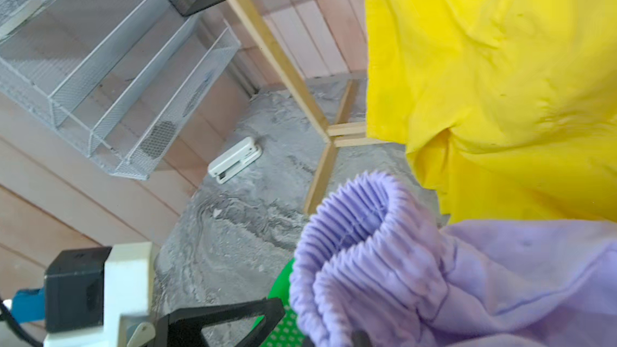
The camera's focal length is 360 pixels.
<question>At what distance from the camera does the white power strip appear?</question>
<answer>Relative to the camera, the white power strip sits at a depth of 28.1 inches.</answer>
